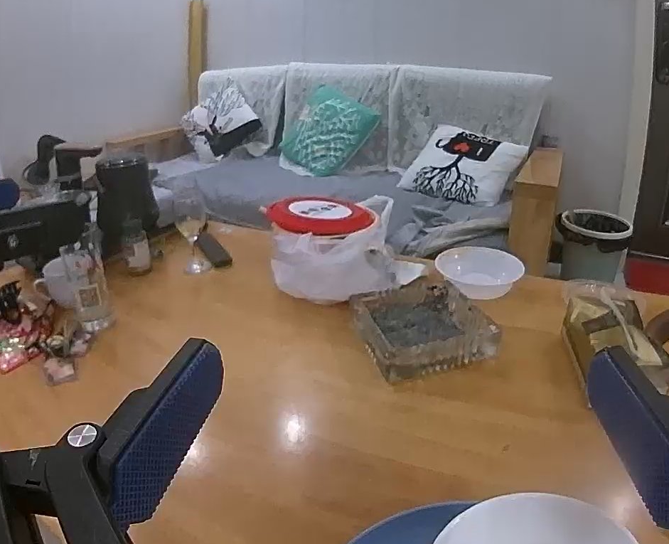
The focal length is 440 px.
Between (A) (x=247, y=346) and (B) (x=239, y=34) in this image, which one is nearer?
(A) (x=247, y=346)

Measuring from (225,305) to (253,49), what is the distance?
6.421 feet

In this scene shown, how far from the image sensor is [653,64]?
1.40 meters

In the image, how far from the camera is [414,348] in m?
0.49

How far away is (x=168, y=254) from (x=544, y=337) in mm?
686

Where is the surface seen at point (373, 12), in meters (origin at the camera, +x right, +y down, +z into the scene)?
(0.149, -1.191, 1.762)

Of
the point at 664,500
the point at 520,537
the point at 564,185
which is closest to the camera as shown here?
the point at 664,500

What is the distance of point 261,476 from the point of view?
37.2 centimetres

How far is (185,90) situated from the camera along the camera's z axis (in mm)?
2329

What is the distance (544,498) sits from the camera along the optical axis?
0.21 meters

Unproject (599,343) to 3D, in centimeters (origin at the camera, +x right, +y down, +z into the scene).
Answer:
(29.5, 8.9, 42.6)

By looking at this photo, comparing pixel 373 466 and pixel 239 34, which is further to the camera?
pixel 239 34

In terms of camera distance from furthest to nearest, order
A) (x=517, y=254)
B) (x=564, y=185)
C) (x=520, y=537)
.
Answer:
(x=564, y=185)
(x=517, y=254)
(x=520, y=537)

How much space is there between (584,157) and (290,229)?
1.51 m

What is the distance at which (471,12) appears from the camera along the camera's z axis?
5.121 feet

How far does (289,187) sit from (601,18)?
1.46 meters

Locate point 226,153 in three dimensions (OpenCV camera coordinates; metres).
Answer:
(-0.564, -0.588, 2.133)

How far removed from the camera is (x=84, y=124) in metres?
1.79

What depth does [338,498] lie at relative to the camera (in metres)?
0.35

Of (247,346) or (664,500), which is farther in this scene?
(247,346)

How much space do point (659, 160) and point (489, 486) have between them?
195.5 centimetres

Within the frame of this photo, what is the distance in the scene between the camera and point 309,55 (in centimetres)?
200.0

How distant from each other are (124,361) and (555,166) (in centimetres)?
128.8
